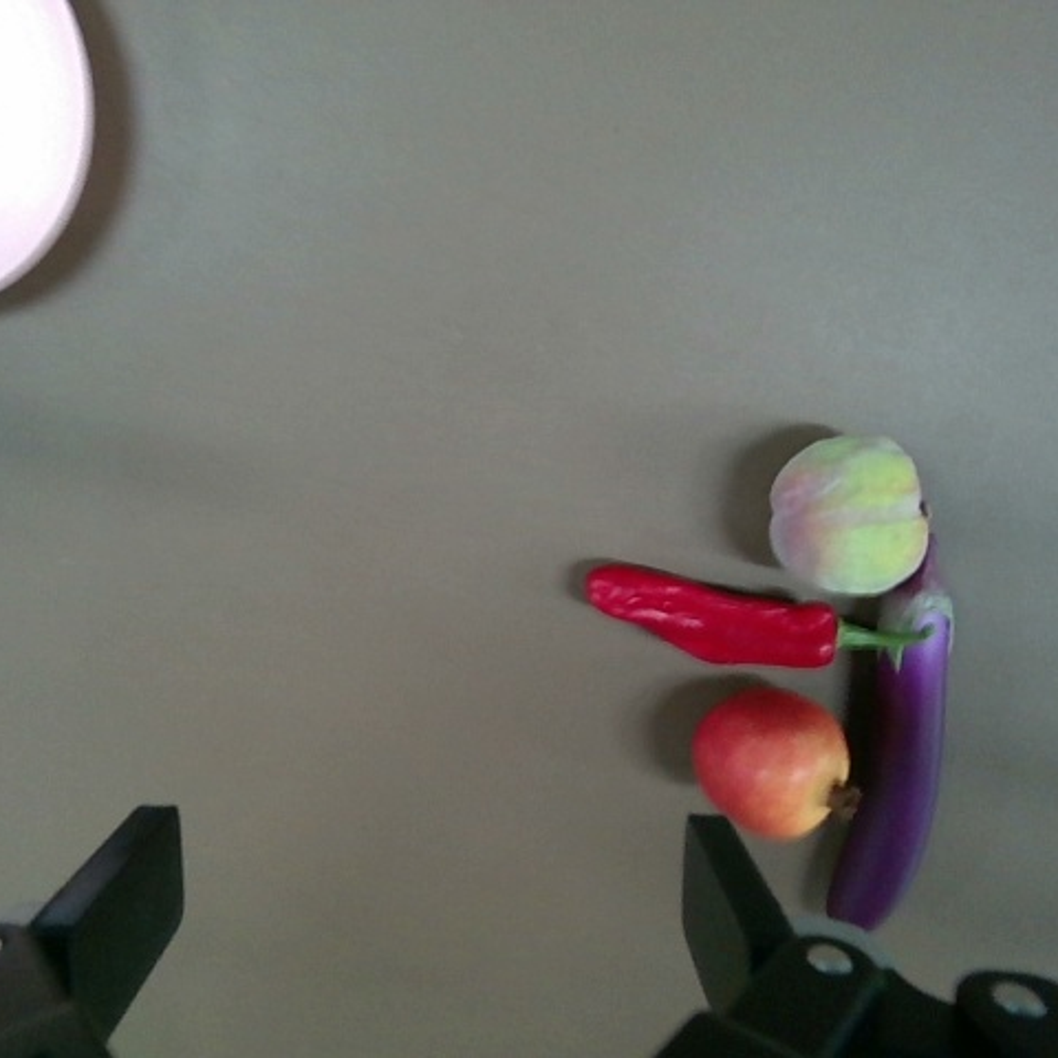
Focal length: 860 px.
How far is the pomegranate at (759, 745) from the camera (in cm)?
41.9
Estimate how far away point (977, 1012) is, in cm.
9.4
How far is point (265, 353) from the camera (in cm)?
43.6
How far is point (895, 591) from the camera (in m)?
0.452
